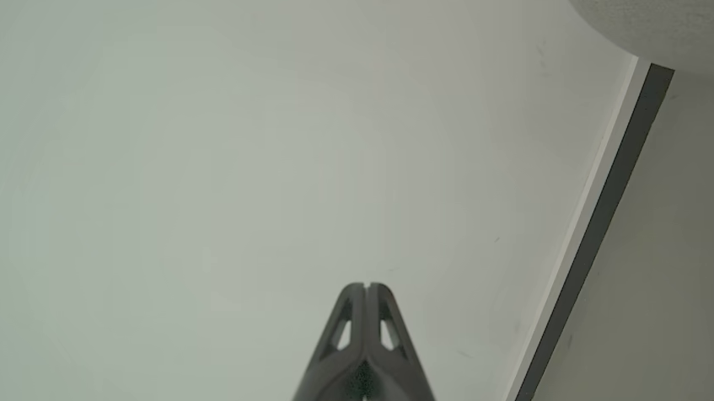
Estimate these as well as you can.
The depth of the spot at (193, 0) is 57 cm.
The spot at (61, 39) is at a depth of 58 cm.
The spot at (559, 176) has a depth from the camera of 69 cm.
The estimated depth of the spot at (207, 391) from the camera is 84 cm.
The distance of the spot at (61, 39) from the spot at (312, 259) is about 47 cm.
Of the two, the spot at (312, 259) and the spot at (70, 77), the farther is the spot at (312, 259).
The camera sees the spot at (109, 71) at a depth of 60 cm.
